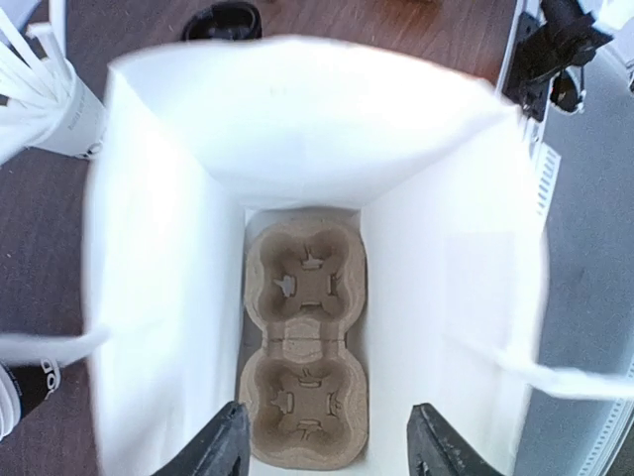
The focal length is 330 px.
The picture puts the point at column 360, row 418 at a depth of 23.4 centimetres.
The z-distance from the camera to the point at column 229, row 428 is 8.0 centimetres.
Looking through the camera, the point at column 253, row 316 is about 27.8 centimetres away.
